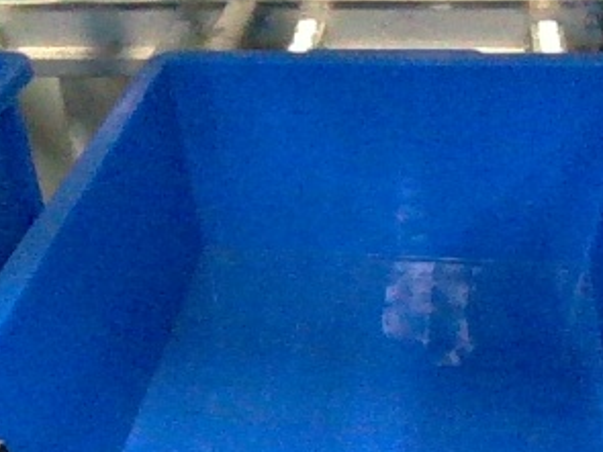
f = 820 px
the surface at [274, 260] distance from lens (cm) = 70.2
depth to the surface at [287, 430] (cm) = 53.8
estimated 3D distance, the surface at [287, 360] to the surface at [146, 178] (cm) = 16.8
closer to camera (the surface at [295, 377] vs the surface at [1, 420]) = surface at [1, 420]
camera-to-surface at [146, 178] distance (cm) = 58.8
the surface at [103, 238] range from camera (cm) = 51.0
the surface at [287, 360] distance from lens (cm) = 59.8
